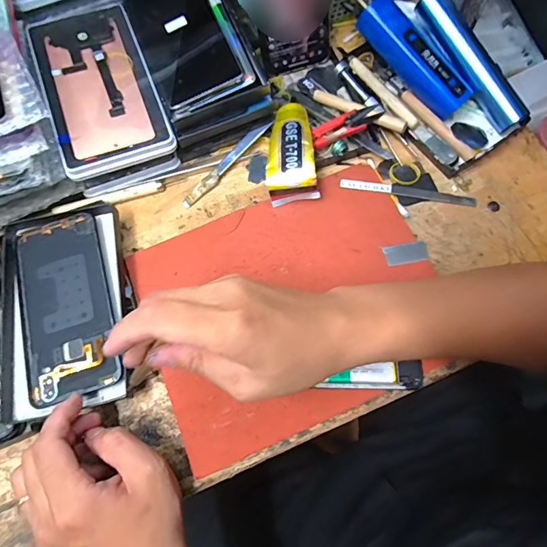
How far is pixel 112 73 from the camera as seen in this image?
1.291ft

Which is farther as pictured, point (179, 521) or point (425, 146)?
point (425, 146)

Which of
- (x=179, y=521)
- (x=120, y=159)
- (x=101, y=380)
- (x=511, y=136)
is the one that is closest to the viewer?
(x=179, y=521)

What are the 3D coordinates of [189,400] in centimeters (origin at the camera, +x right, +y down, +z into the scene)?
(-6.8, 10.3, 33.9)

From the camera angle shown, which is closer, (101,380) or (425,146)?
(101,380)

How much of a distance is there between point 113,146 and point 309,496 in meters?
0.409

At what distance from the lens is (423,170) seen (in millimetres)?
408

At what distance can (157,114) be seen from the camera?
38.1cm

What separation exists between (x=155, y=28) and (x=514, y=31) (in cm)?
49.6

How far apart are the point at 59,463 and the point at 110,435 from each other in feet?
0.118

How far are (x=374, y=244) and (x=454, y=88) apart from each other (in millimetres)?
172

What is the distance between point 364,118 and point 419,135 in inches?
2.24

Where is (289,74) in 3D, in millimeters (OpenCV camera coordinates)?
(17, -216, 448)

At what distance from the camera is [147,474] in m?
0.287

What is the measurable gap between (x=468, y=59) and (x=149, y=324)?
1.269ft

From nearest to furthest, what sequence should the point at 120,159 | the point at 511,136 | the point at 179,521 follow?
the point at 179,521 < the point at 120,159 < the point at 511,136

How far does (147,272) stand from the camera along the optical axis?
38.1cm

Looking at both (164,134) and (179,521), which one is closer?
(179,521)

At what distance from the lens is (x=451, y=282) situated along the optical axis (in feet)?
0.964

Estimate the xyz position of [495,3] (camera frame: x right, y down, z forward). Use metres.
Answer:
(0.315, -0.383, 0.581)

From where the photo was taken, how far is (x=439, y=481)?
0.432m

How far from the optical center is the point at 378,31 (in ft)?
1.303

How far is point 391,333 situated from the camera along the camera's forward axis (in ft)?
0.874
